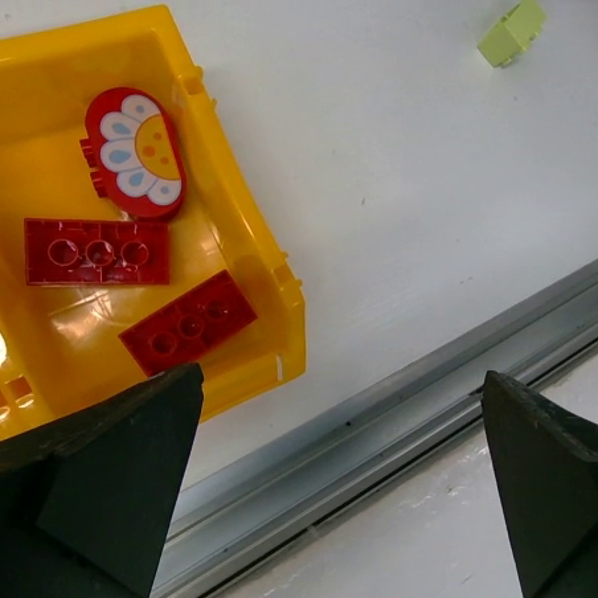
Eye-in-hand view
From the camera's perspective, if the gripper moves sideways to knock the light green brick at column 516, row 29 aside, is the gripper side closest to the light green brick at column 516, row 29 its right or left?
=> Right
Would shifting the gripper slightly leftward, as seen by the camera, bring it nearer to the light green brick at column 516, row 29?
=> No
